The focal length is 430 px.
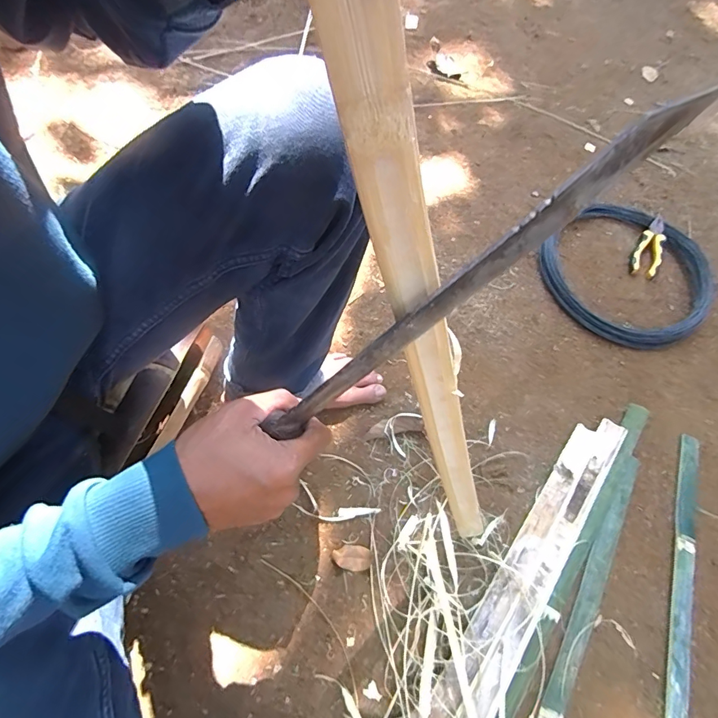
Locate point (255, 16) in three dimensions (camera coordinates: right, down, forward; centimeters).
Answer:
(-27.7, -92.1, 115.2)

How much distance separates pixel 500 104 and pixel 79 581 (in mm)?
1179

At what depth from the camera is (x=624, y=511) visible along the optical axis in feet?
1.998

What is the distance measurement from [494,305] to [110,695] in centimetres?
71.2

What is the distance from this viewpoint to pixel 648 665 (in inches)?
21.02

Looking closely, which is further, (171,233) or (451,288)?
(171,233)

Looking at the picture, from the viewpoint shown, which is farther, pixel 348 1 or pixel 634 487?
pixel 634 487

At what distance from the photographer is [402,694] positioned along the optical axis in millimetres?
490

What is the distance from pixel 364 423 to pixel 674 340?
560 mm

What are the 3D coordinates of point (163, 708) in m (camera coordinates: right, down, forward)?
(-0.220, 0.395, 0.485)

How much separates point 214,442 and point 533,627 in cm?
48.5

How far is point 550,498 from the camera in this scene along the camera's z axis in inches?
23.94

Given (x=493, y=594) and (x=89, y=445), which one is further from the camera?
(x=493, y=594)

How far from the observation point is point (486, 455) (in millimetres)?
638

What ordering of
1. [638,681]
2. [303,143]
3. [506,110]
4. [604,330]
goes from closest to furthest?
1. [303,143]
2. [638,681]
3. [604,330]
4. [506,110]

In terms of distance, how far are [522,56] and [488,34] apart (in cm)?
11.4

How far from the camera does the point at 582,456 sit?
633mm

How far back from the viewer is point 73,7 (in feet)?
0.905

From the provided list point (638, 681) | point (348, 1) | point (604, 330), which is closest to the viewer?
point (348, 1)

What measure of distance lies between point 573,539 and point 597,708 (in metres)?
0.186

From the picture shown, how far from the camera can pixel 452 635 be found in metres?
0.509

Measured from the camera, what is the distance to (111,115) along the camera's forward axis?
96.4 centimetres

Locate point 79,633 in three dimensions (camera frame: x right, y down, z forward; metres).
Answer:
(-0.236, 0.232, 0.364)
